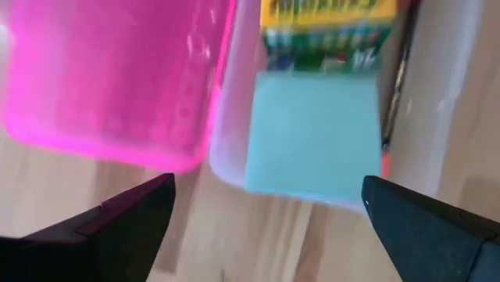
Check whether the light blue square notepad at 315,153 lies right of the TCP.
Yes

remaining gripper advance to the light blue square notepad at 315,153 in centimeters?
3.7 centimeters

